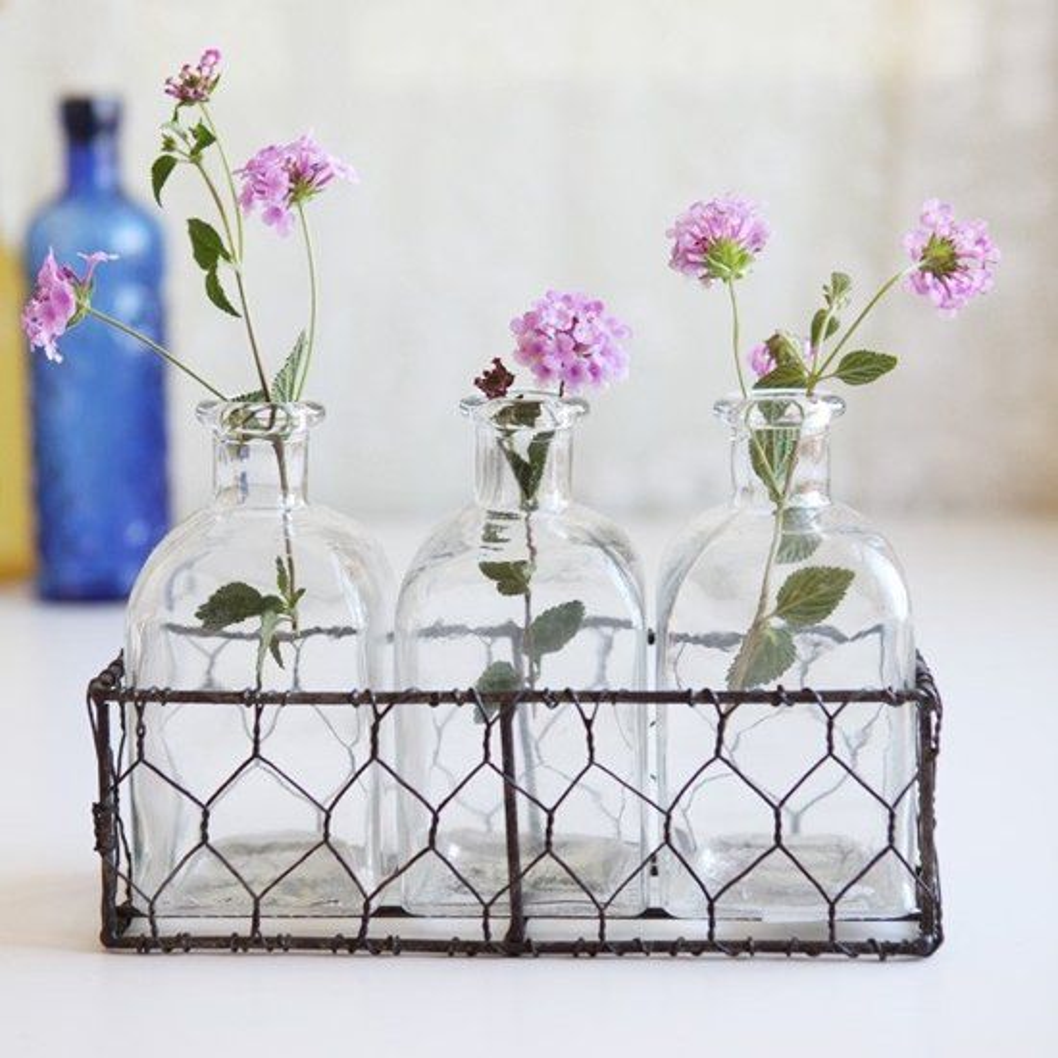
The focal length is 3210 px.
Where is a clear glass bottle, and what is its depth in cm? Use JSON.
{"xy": [504, 639], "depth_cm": 81.2}
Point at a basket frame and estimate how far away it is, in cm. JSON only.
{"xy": [514, 922], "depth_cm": 80.1}
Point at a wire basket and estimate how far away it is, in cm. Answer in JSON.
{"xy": [510, 906], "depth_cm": 80.3}
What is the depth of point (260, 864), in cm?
81.7
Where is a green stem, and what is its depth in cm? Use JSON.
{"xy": [237, 274], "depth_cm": 77.8}
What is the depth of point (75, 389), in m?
1.351
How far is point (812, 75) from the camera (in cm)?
149.6
